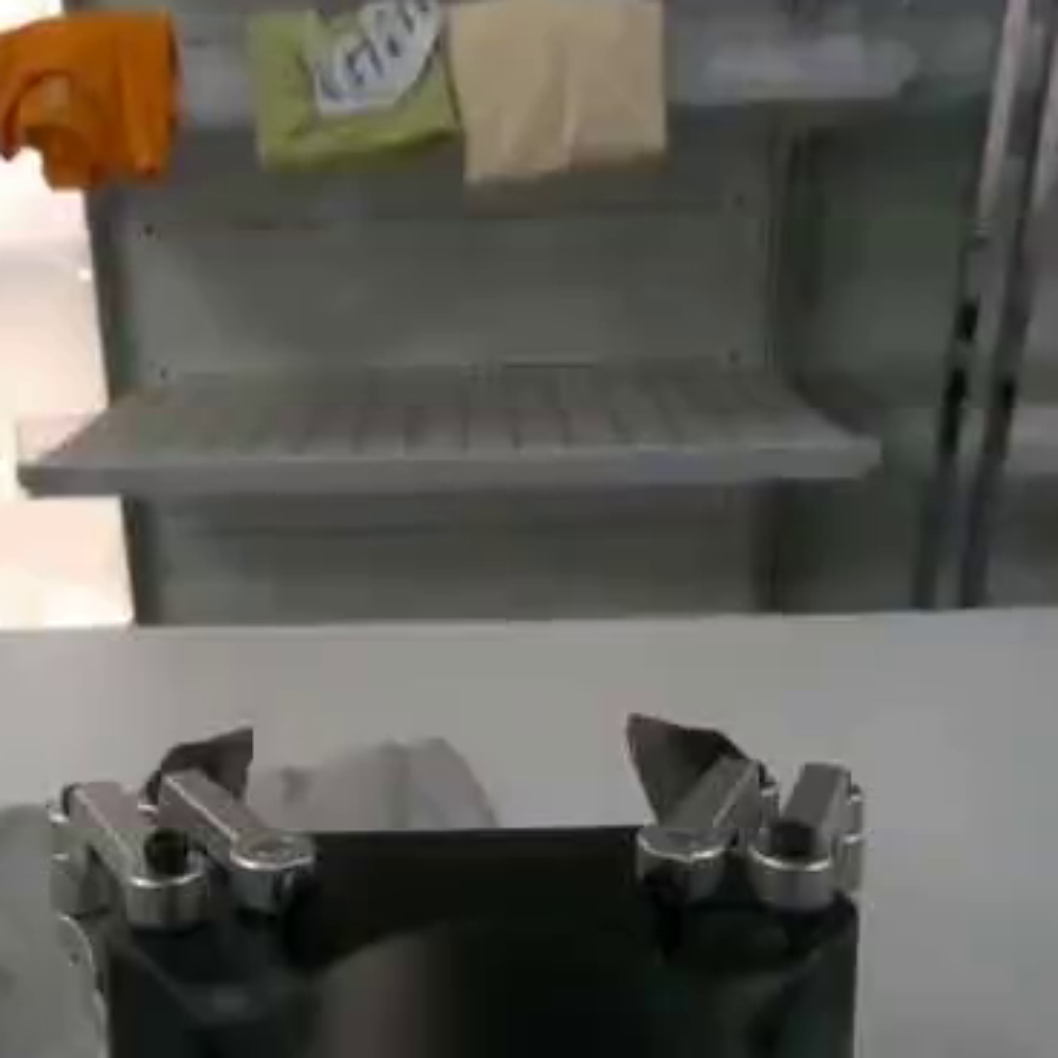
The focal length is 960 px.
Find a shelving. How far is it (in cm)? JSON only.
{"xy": [564, 424], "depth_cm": 106.3}
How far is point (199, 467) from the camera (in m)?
1.00
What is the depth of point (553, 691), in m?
0.42
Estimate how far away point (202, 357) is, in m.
1.35
